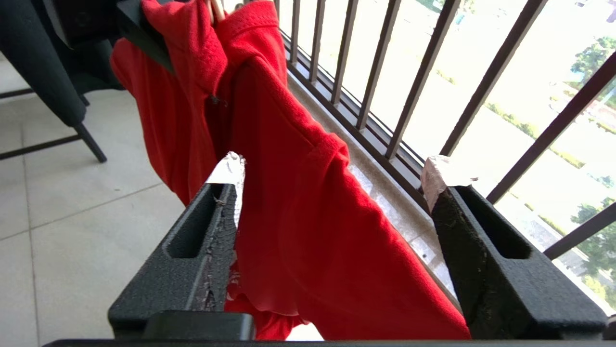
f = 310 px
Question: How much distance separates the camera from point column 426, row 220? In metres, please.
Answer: 0.815 metres

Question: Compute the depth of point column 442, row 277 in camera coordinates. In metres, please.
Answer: 0.724 metres

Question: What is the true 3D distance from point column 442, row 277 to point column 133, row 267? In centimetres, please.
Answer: 91.8 centimetres

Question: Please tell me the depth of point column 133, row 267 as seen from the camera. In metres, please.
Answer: 0.993 metres

